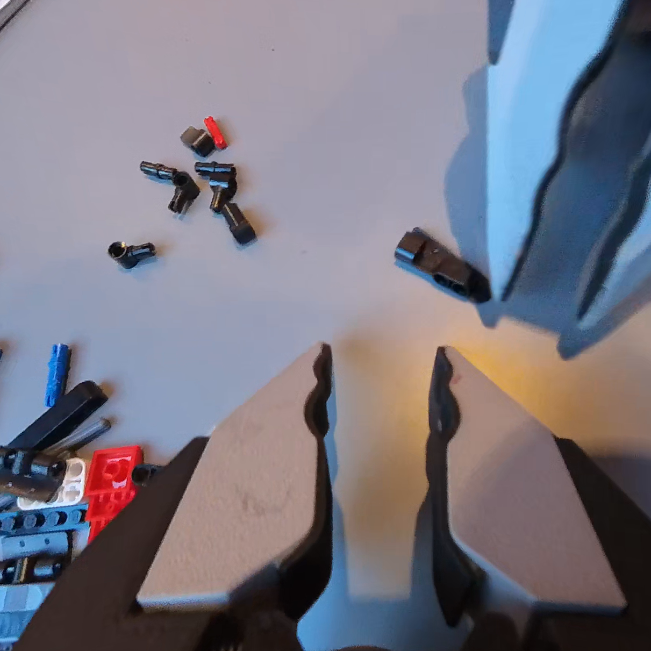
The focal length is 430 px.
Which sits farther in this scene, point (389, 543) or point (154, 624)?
point (389, 543)

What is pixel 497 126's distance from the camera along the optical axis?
12.2 cm

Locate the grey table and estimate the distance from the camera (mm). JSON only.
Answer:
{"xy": [316, 42], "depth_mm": 218}

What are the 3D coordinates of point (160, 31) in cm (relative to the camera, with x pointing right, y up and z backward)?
(-7.2, 13.3, -24.0)

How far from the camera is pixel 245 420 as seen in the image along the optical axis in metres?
0.099

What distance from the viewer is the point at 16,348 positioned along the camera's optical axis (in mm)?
190

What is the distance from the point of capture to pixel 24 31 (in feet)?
0.851

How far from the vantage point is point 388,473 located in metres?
0.139

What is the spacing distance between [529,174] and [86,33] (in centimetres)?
23.1

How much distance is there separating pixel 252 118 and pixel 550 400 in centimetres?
17.0

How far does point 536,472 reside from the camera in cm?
7.6

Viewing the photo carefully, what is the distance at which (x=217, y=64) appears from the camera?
22.5 centimetres

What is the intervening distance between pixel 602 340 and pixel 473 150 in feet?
0.301

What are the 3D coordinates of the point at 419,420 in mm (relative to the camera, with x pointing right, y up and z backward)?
(34, -34, -144)

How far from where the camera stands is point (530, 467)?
7.8cm

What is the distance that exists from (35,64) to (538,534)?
0.294 m
